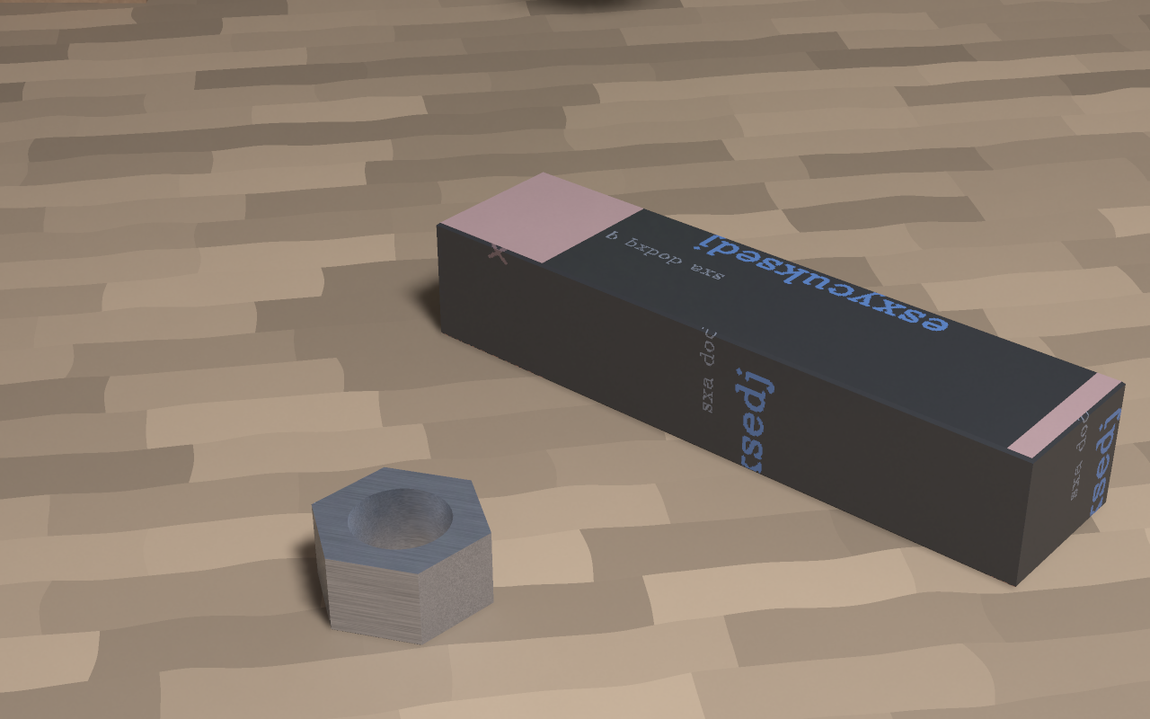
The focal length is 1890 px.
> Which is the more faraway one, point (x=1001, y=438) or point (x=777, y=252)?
Point (x=777, y=252).
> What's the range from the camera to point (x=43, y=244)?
607 mm.
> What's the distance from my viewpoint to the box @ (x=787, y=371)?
470 mm.
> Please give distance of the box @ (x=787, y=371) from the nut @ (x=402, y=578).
112 mm.
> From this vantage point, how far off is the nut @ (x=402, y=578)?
423 mm.
